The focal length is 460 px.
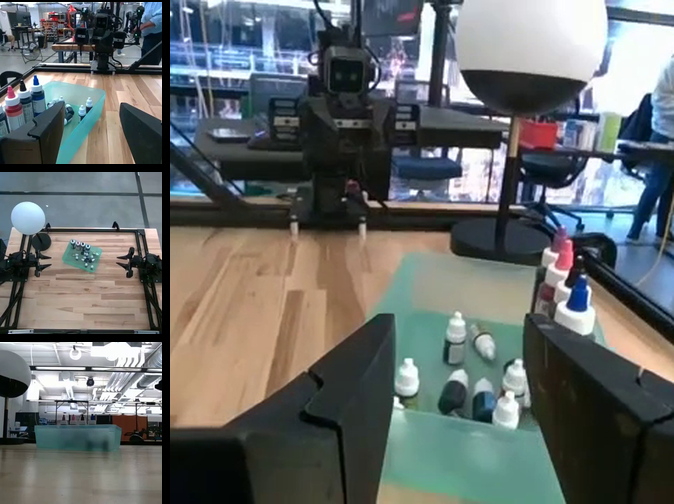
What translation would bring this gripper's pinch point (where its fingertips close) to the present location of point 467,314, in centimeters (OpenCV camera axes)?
(3.9, 4.9, 38.0)

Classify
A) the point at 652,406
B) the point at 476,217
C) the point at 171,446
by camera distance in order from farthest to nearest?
the point at 476,217 > the point at 652,406 > the point at 171,446

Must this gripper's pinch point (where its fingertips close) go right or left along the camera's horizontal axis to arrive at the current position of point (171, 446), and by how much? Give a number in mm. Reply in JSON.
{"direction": "left", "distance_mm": 29}

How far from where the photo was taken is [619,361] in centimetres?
7.8

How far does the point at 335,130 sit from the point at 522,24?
0.862 ft

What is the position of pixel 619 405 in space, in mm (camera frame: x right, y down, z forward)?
(28, 22, 64)

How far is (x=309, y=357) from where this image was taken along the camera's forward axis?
409mm

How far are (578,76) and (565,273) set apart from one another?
31.9 cm

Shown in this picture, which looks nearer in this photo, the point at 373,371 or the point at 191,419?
the point at 373,371

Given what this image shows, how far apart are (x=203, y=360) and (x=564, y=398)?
38.4 centimetres

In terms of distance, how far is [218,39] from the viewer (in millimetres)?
3194

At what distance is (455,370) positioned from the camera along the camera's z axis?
40.8cm

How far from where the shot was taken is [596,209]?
3903mm

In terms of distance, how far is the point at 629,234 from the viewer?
360.0 centimetres

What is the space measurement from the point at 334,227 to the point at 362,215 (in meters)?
0.050

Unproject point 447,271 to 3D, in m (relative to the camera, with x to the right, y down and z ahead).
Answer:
(0.026, 0.020, 0.472)

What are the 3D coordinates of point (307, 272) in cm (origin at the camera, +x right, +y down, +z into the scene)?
(-14.6, 2.6, 57.8)

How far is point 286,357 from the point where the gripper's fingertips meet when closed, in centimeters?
33.3

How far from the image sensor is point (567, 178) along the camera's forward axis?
3.311 metres

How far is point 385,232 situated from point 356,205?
68 millimetres

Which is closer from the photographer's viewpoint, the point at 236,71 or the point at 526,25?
the point at 526,25

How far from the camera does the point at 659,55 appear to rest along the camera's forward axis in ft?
11.761

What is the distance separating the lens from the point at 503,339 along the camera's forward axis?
463 mm

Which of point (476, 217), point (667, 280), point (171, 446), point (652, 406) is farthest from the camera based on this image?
point (667, 280)

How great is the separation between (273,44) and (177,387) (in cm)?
345.5

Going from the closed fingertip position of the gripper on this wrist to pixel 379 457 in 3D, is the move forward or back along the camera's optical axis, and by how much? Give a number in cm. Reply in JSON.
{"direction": "back", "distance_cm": 2.4}

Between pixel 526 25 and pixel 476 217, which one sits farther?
pixel 476 217
